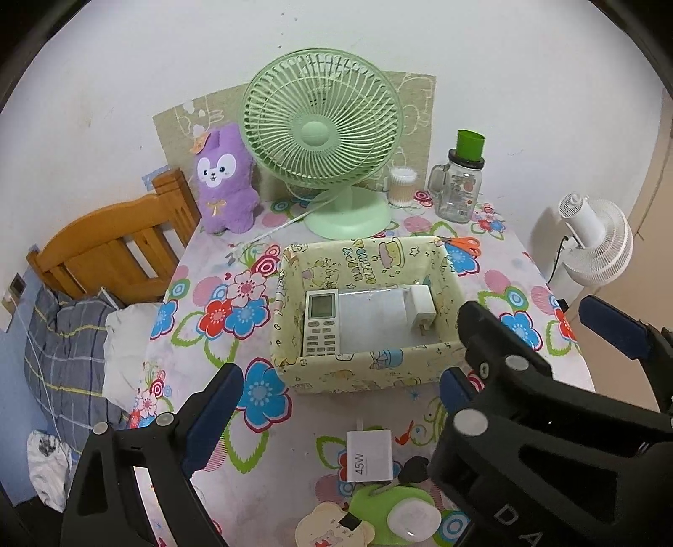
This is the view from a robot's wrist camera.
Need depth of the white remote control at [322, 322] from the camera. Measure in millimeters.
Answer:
322
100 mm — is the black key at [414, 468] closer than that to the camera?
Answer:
No.
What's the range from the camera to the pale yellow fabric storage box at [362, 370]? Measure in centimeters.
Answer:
22
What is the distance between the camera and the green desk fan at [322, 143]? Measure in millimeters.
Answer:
281
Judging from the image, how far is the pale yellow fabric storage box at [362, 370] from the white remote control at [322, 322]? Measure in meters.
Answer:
0.11
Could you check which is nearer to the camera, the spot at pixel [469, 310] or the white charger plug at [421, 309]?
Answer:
spot at pixel [469, 310]
